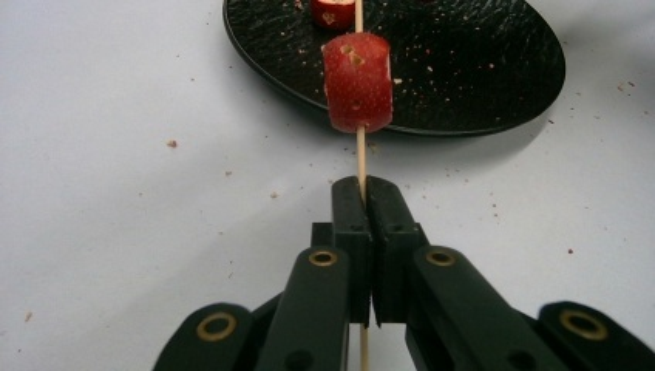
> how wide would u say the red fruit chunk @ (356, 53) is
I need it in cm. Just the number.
1.7
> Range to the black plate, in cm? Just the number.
20.3
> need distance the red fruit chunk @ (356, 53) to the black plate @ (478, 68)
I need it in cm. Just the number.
15.2
